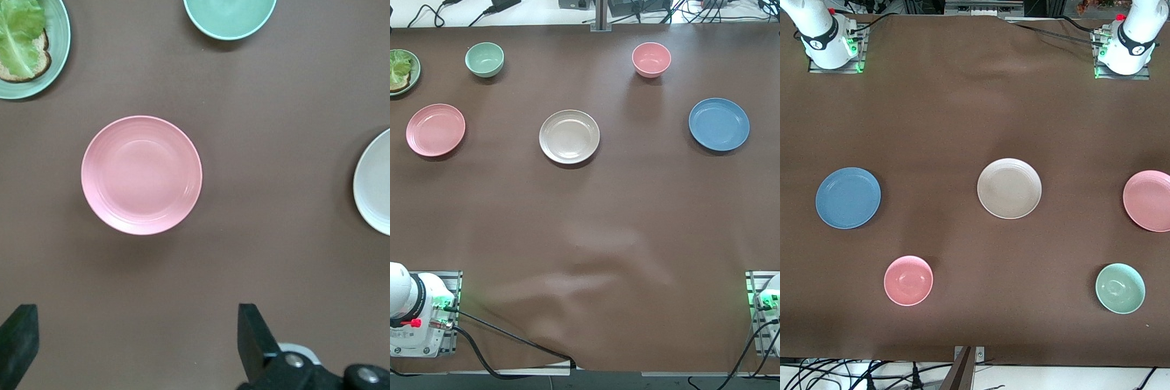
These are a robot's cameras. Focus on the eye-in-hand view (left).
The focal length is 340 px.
Prompt: Am I, at my fingertips, closer than 0.8 m to the pink plate seen at (140, 175)?
Response: yes

